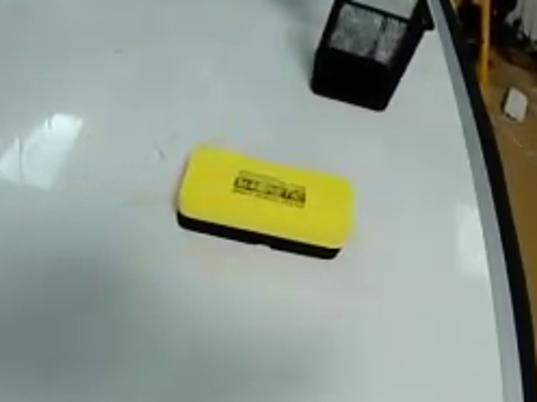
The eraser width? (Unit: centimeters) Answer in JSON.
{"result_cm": 5.0}
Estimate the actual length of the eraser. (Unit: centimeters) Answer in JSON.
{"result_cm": 11.1}
